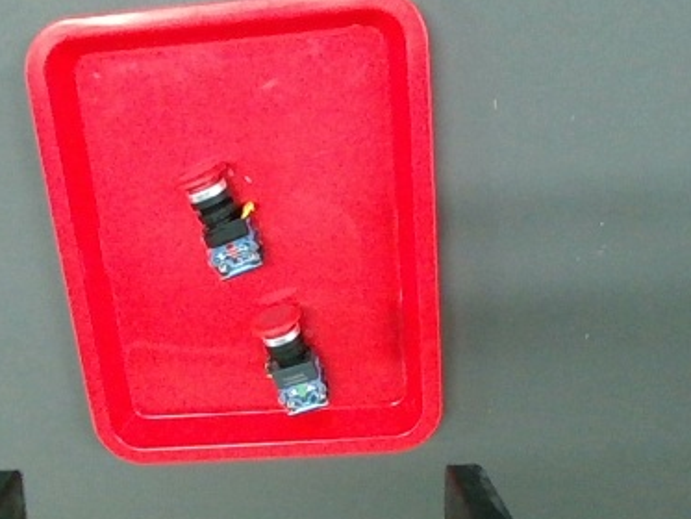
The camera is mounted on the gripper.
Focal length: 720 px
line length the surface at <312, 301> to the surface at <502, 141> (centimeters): 17.7
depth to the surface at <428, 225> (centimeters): 50.0
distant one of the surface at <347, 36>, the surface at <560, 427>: surface at <560, 427>
